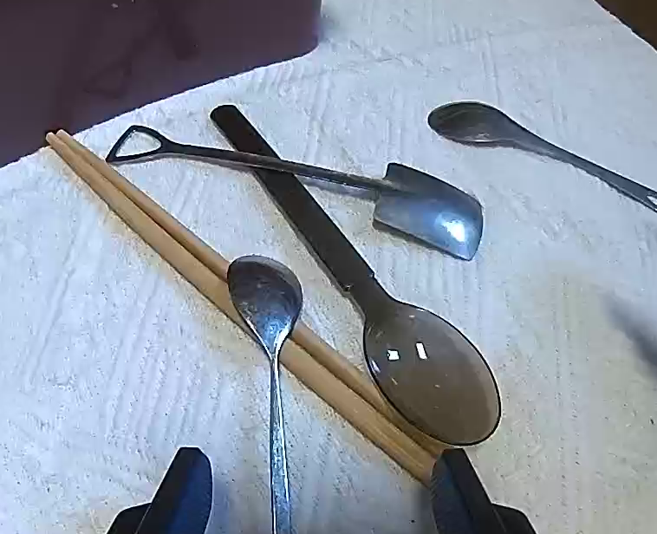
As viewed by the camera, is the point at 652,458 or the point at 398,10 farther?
the point at 398,10

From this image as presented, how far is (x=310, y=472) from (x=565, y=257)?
12.3 cm

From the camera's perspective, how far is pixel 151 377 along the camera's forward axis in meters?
0.156

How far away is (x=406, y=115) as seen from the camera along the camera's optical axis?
22.6 centimetres

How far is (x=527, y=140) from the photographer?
22.0cm

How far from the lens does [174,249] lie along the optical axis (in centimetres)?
18.0

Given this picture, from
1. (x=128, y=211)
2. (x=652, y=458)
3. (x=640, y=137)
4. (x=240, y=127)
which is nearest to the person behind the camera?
(x=652, y=458)

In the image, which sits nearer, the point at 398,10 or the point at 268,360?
the point at 268,360

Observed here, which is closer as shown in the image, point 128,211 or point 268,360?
point 268,360

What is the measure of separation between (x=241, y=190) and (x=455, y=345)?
97mm

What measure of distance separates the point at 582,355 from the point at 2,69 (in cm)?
24.0

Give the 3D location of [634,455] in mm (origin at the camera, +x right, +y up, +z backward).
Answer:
(102, -60, -148)

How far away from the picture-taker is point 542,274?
0.185 meters

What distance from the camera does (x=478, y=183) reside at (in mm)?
208

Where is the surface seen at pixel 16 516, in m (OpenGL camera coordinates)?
(-0.095, -0.073, -0.128)

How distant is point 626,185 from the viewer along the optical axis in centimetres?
21.6

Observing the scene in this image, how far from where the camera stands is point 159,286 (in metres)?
0.174

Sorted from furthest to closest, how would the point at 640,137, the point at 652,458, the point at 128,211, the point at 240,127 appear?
the point at 640,137
the point at 240,127
the point at 128,211
the point at 652,458

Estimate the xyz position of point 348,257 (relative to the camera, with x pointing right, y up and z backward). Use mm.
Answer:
(7, 3, -181)

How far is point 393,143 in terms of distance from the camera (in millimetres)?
216

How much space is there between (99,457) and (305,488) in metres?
0.062

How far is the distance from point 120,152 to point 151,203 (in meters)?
0.037

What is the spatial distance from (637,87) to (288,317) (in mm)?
250
